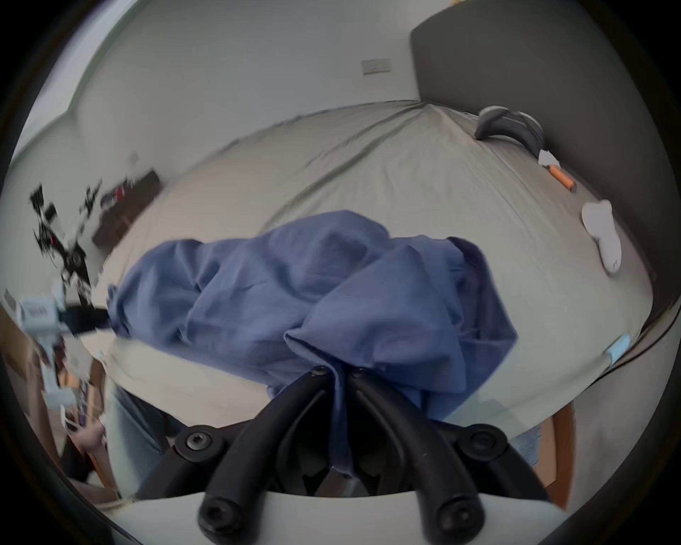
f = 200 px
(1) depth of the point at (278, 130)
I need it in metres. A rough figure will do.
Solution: Roughly 0.69 metres.
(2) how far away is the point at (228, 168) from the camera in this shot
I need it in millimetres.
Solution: Roughly 519 millimetres.
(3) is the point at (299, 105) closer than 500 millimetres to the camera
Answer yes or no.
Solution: No.
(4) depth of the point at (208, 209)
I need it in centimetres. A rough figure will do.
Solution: Roughly 35 centimetres.
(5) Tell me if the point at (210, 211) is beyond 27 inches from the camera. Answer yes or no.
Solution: No.
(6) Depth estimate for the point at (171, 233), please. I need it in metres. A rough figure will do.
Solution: Roughly 0.35 metres.
